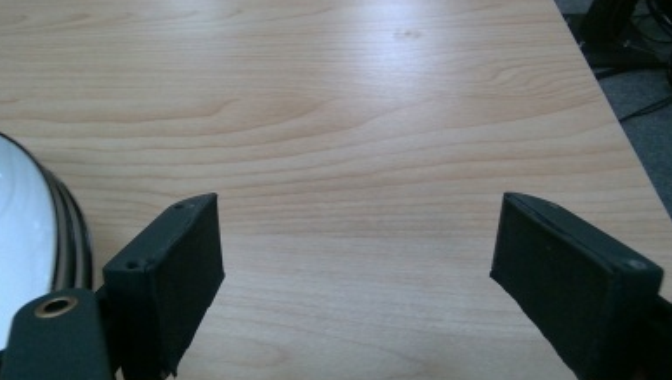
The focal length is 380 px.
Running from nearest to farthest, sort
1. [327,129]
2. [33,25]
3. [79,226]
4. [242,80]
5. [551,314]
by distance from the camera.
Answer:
[551,314] → [79,226] → [327,129] → [242,80] → [33,25]

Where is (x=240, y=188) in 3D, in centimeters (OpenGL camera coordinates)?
(-4.5, 0.1, -17.6)

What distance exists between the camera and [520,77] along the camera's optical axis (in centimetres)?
21.2

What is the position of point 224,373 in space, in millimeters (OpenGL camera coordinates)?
(-39, -64, -130)

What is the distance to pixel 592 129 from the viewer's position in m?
0.187

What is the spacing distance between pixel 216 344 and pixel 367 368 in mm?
55

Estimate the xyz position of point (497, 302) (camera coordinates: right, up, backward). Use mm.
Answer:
(60, -42, -140)

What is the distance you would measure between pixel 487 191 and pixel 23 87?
0.907ft

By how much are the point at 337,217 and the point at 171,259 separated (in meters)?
0.100

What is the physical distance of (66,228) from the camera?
0.118m

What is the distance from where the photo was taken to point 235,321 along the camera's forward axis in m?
0.140

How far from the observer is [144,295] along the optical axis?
6.4 centimetres

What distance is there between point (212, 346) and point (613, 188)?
17.9 cm

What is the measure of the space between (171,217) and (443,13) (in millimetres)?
237

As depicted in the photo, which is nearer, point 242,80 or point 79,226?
point 79,226

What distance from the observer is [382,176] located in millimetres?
177

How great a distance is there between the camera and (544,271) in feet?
0.257

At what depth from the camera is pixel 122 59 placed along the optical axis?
241 millimetres

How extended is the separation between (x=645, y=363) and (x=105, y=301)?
3.68 inches

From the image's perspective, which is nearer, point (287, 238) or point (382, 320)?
point (382, 320)

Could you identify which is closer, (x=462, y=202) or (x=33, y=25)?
(x=462, y=202)

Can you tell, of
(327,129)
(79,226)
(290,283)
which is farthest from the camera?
(327,129)

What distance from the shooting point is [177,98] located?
216 mm
